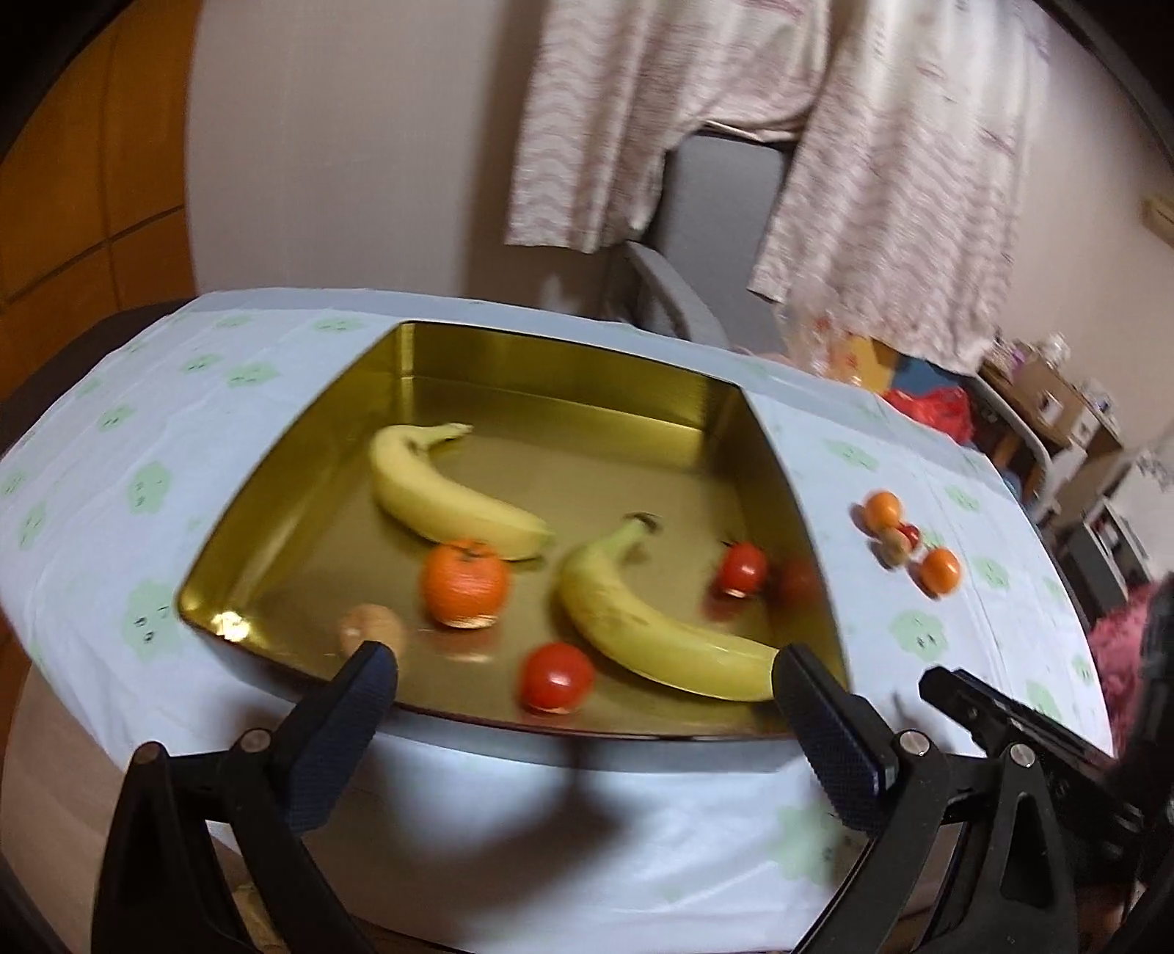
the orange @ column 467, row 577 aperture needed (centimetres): 4
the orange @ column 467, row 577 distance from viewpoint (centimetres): 18
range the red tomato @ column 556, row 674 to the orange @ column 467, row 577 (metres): 0.05
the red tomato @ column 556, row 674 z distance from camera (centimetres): 17
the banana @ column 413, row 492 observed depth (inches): 8
